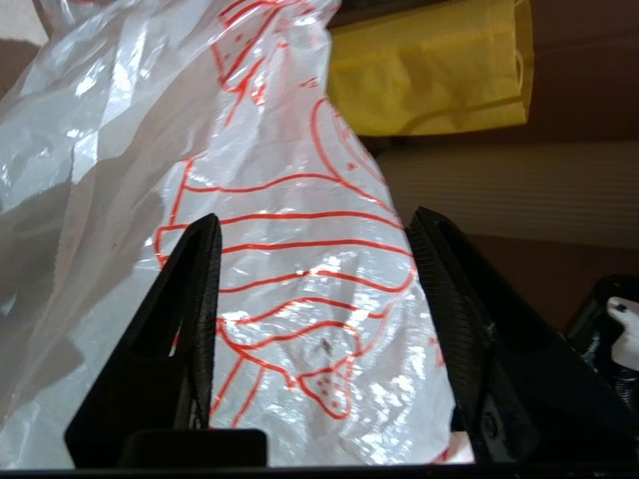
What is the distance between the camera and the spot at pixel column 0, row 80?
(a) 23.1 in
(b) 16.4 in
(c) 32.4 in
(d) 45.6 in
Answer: (b)
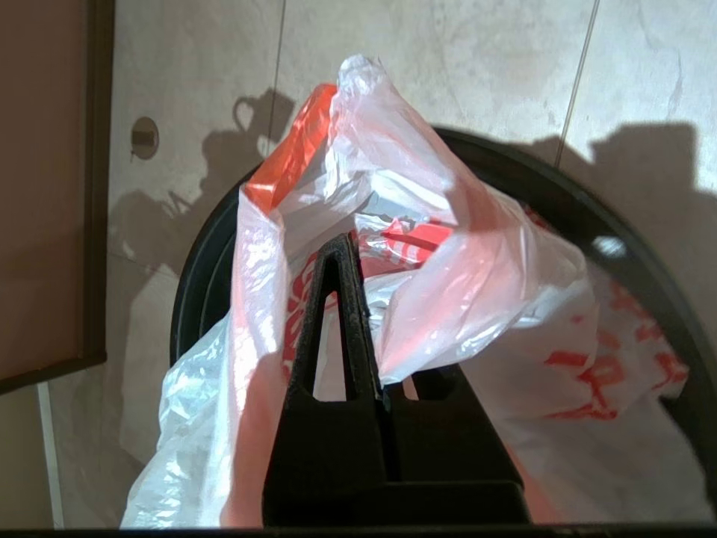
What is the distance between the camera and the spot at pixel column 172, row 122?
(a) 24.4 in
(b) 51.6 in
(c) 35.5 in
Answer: (a)
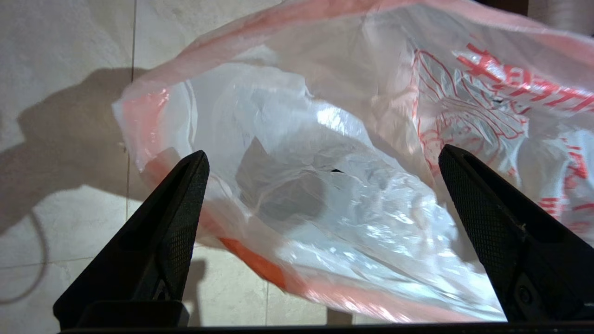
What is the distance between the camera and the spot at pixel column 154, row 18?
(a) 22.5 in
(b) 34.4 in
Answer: (a)
